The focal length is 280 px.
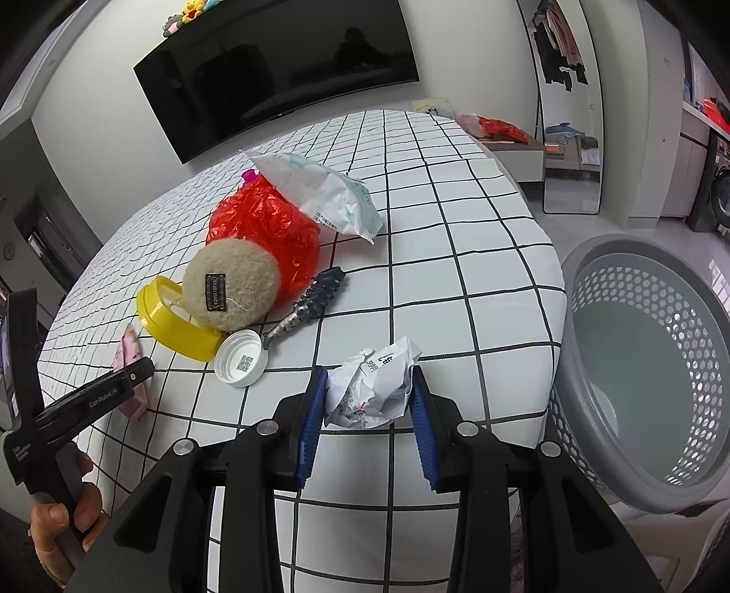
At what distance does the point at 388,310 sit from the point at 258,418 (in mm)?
104

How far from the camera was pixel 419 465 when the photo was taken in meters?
0.115

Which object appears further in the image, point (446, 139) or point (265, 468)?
point (446, 139)

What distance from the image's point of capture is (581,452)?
4.71 inches

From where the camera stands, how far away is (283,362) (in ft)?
0.561

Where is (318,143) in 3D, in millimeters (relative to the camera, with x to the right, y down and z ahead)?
(-92, -319, 462)

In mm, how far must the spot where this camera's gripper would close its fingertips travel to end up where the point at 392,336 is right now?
42

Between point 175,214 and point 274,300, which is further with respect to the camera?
point 175,214

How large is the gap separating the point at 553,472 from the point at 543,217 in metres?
1.579

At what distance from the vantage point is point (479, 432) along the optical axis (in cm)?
7.3

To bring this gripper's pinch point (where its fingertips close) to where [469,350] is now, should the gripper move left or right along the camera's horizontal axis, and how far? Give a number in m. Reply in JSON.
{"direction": "right", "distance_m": 0.055}

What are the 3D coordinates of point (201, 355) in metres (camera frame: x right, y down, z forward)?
(-0.113, 0.030, 0.167)

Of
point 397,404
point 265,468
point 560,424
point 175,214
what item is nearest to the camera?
point 265,468

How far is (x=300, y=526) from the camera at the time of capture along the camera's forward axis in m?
0.105

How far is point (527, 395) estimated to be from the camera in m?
0.120

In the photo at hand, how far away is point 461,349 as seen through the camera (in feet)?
0.477

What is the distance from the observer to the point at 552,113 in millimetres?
994

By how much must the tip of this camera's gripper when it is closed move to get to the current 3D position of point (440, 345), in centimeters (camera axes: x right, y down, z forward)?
(3.9, -1.8, 2.2)

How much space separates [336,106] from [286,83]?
28.6cm

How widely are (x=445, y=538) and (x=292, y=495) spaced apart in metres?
0.078

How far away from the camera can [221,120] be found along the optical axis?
1099 mm

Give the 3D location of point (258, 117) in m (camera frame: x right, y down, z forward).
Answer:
(-0.558, -1.002, 1.122)

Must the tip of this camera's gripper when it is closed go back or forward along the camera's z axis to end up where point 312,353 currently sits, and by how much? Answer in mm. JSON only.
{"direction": "forward", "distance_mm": 40}

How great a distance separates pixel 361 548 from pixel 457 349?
114 mm

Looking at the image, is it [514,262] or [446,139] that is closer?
[514,262]

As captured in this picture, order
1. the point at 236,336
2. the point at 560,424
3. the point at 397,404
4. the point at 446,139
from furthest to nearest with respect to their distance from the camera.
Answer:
the point at 446,139
the point at 236,336
the point at 560,424
the point at 397,404

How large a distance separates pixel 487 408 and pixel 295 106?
1.500m
